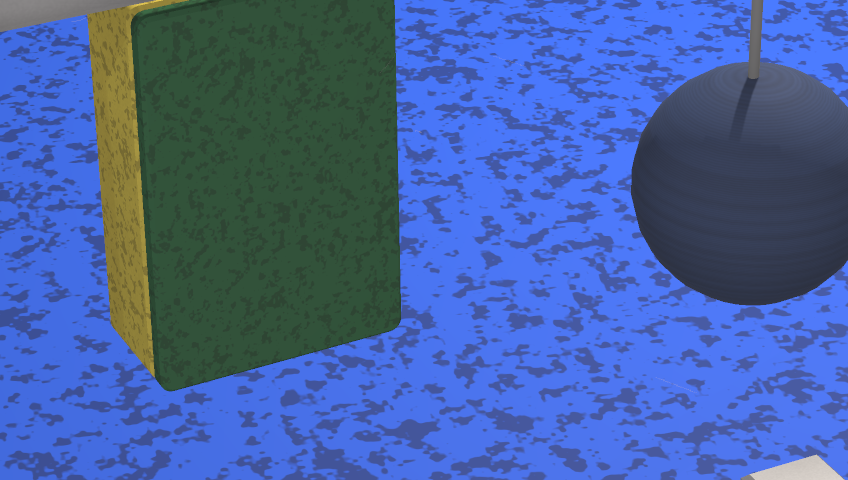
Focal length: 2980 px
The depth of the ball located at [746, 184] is 78.7cm.
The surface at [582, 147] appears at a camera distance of 120.8cm.
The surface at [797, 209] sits 78.8cm from the camera.
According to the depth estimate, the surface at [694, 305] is 109.8cm from the camera.
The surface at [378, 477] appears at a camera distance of 100.0cm.
